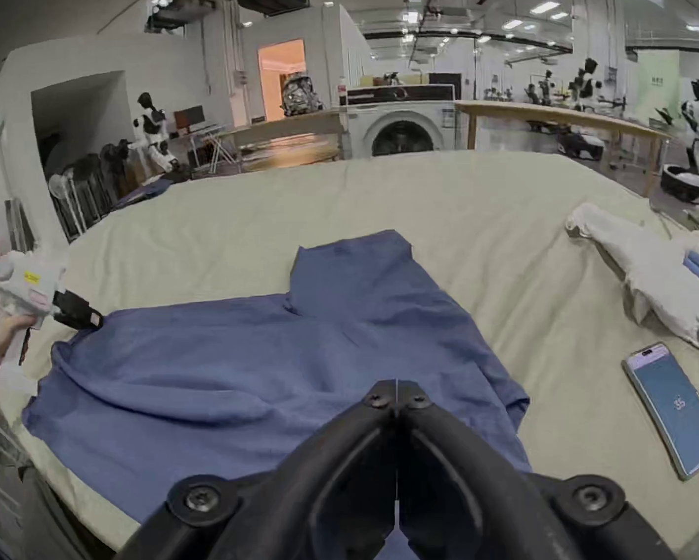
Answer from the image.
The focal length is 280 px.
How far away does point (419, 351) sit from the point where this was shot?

26.4 cm

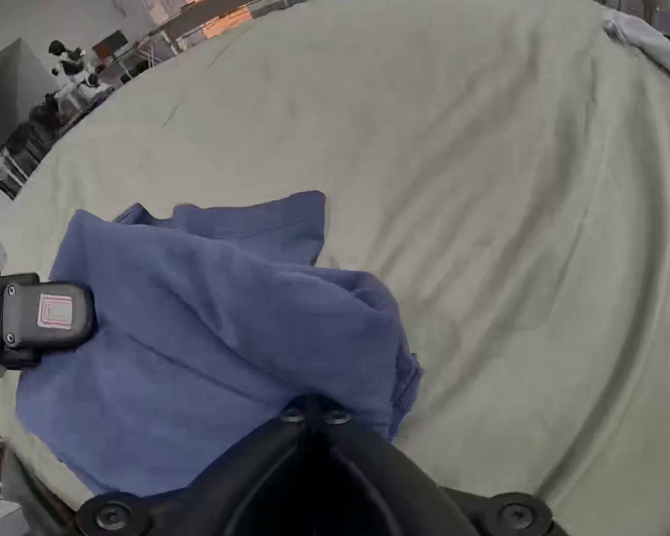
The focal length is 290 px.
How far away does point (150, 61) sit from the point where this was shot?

322.8 cm

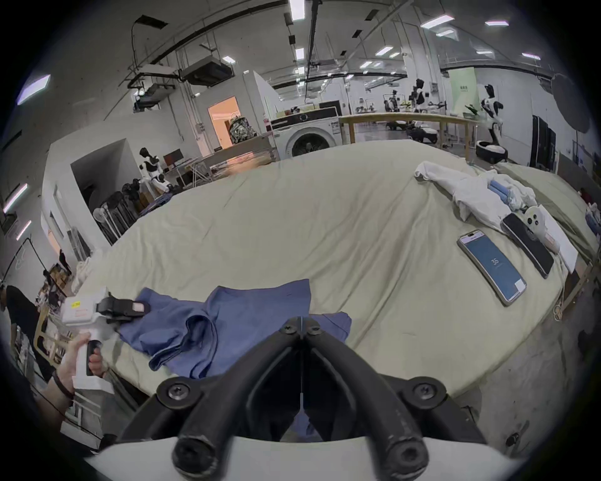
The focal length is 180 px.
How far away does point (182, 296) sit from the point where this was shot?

29.8 cm

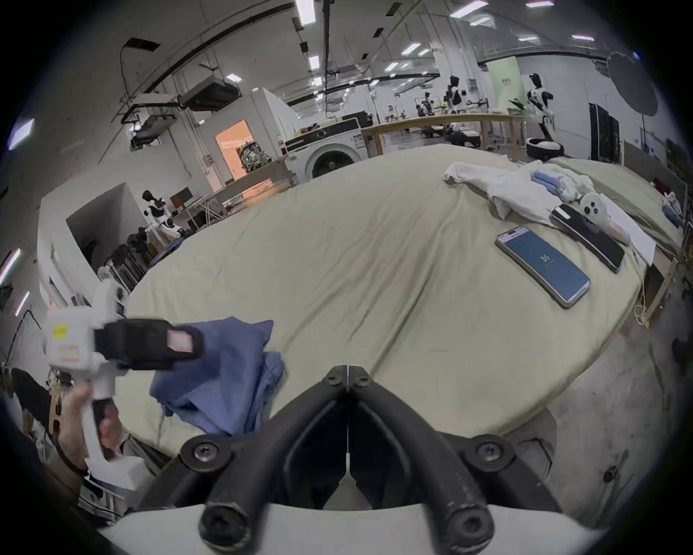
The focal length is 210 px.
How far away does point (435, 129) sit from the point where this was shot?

477.0 cm

